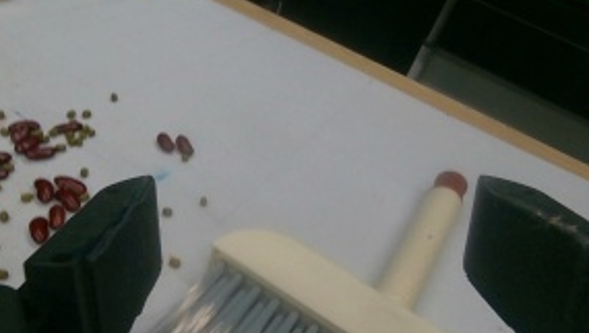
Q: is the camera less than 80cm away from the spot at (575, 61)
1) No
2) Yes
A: 1
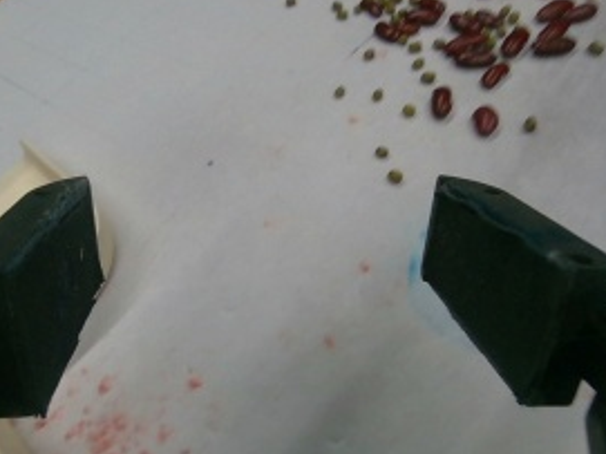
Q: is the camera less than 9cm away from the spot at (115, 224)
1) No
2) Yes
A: 1
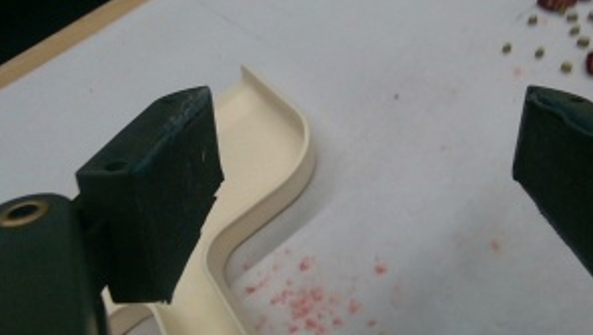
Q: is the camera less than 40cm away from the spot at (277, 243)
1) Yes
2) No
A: 1
